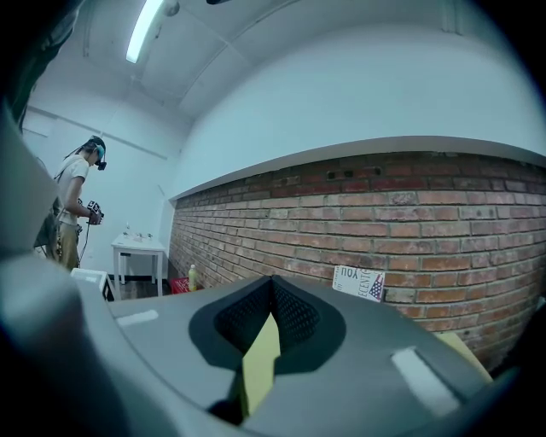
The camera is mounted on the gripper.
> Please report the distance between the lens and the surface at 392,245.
34.4 cm
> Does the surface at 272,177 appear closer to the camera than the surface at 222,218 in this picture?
Yes
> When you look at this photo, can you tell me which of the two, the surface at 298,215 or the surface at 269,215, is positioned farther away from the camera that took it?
The surface at 269,215
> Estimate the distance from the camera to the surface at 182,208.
158.9 cm
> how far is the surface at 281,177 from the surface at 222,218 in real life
54.1 cm
